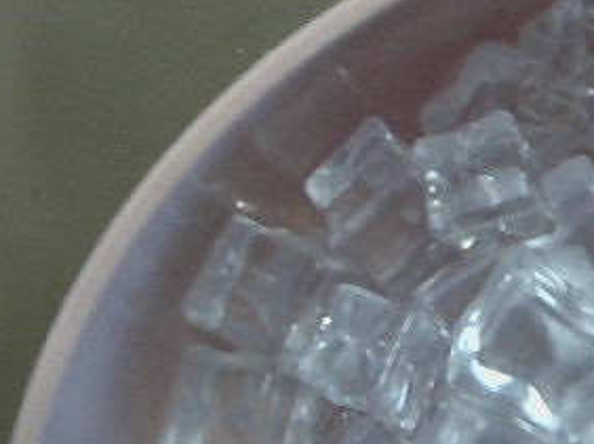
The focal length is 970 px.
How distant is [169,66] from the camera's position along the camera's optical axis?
22.0cm

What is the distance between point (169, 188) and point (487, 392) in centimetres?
7.4

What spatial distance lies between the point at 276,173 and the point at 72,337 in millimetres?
56

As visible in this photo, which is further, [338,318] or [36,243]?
[36,243]

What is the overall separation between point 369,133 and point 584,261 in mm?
45

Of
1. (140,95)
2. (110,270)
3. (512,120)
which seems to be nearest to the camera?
(110,270)

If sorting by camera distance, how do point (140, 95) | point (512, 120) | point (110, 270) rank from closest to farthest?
point (110, 270) → point (512, 120) → point (140, 95)

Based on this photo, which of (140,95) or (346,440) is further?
(140,95)

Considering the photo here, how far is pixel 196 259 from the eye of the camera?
0.560 ft

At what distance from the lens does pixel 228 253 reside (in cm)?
17.4

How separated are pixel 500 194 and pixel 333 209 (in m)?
0.03

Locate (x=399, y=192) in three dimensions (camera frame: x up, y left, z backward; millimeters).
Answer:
(5, -18, -170)

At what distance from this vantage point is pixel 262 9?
0.21 m

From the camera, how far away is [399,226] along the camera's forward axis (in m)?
0.17

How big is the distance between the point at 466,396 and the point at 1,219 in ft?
0.39

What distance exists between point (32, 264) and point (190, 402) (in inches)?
2.68

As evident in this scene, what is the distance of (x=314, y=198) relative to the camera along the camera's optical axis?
0.588 feet

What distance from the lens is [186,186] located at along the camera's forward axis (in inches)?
5.13

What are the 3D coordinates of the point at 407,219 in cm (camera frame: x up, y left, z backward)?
(0.0, -1.9, -17.1)

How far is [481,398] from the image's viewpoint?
168 millimetres

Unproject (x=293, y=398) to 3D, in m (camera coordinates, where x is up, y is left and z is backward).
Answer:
(-0.032, 0.000, -0.183)

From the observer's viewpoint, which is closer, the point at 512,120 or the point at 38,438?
the point at 38,438

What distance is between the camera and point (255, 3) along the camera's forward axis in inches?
8.46
